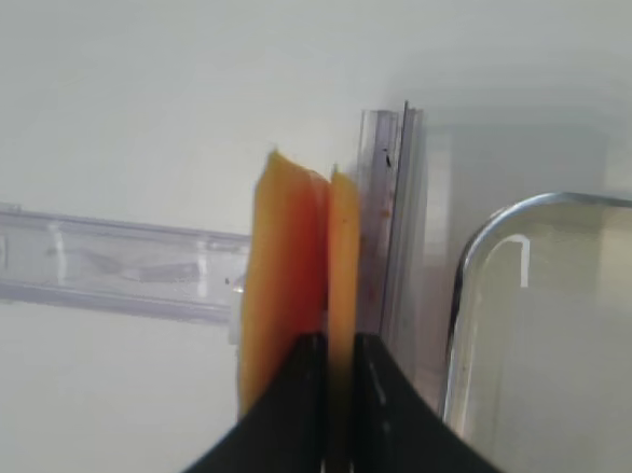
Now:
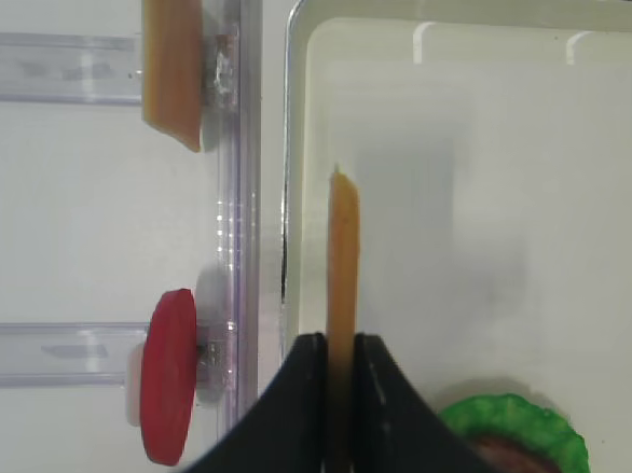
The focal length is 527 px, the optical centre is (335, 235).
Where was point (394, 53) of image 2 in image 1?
[620, 281]
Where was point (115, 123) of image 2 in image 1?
[204, 343]
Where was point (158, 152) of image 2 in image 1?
hidden
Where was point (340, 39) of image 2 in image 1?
[535, 254]
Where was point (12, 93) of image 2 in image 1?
[77, 292]
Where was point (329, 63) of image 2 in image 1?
[514, 286]
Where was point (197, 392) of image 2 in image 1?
out of view
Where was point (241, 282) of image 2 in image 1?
out of view
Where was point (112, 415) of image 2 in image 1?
out of view
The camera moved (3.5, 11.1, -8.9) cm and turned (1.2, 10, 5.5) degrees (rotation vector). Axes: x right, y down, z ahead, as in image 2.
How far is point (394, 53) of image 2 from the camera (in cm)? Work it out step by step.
Match in image 1: (620, 281)
Lens distortion: small
Corrected for the turn = (620, 281) rotated by (-1.2, -10, -5.5) degrees = (514, 267)
Parallax in y = 267 - 53 = 214 px
Pixels from centre = 267 - 235 = 32 px
Depth = (focal length * move down - pixels from centre * move ahead) / parallax = (527 * 11.1 - 32 * (-8.9)) / 214 = (5849.7 - (-284.8)) / 214 = 6134.5 / 214 = 28.7 cm
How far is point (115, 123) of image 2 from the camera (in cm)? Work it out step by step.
Match in image 1: (204, 343)
Lens distortion: small
Corrected for the turn = (204, 343) rotated by (-1.2, -10, -5.5) degrees = (113, 379)
Parallax in y = 379 - 123 = 256 px
Pixels from centre = 379 - 235 = 144 px
Depth = (focal length * move down - pixels from centre * move ahead) / parallax = (527 * 11.1 - 144 * (-8.9)) / 256 = (5849.7 - (-1281.6)) / 256 = 7131.3 / 256 = 27.9 cm
